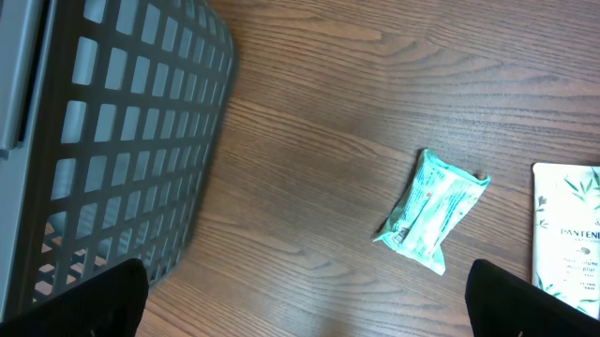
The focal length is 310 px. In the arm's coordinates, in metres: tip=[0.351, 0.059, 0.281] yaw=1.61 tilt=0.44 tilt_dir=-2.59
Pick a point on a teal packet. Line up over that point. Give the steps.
Teal packet: at (444, 191)
Going straight down, the gripper lands at: (353, 178)
Error right in the picture ≈ 0.103 m
Error up in the picture ≈ -0.009 m
Picture right, in the arm's axes = (cos(yaw), sin(yaw)) = (cos(1.61), sin(1.61)) = (-0.039, 0.999)
Picture up, in the arm's axes = (-sin(yaw), cos(yaw)) = (-0.999, -0.039)
Move = error right * picture right + error up * picture up = 0.103 * (-0.039, 0.999) + (-0.009) * (-0.999, -0.039) = (0.005, 0.103) m
Goal = tip + move = (0.351, 0.059) + (0.005, 0.103) = (0.356, 0.162) m
Distance to move = sqrt(0.005^2 + 0.103^2) = 0.103 m
Lined up before the move (within 0.02 m)? 0.103 >= 0.02, so no
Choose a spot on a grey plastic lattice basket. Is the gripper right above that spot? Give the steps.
Grey plastic lattice basket: at (132, 82)
Going straight down, the gripper lands at: (353, 178)
Error right in the picture ≈ -0.143 m
Error up in the picture ≈ 0.085 m
Picture right, in the arm's axes = (cos(yaw), sin(yaw)) = (cos(1.61), sin(1.61)) = (-0.039, 0.999)
Picture up, in the arm's axes = (-sin(yaw), cos(yaw)) = (-0.999, -0.039)
Move = error right * picture right + error up * picture up = -0.143 * (-0.039, 0.999) + 0.085 * (-0.999, -0.039) = (-0.079, -0.146) m
Goal = tip + move = (0.351, 0.059) + (-0.079, -0.146) = (0.272, -0.087) m
Distance to move = sqrt((-0.079)^2 + (-0.146)^2) = 0.166 m
Lined up (within 0.02 m)? 0.166 >= 0.02, so no
